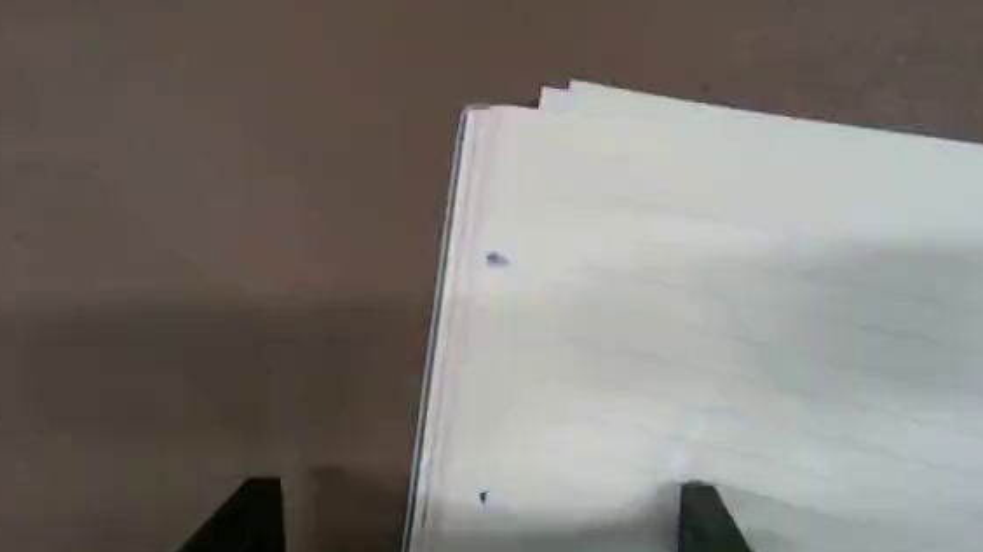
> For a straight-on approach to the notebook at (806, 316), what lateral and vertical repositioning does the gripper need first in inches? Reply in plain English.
Centering the claw on the notebook at (806, 316) means moving it 2.7 in to the right and 1.7 in up.
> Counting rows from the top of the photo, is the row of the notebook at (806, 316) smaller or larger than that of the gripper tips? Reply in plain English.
The row number is smaller for the notebook at (806, 316).
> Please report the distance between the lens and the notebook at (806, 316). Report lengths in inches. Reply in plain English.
The notebook at (806, 316) lies at roughly 5.6 in from the camera.
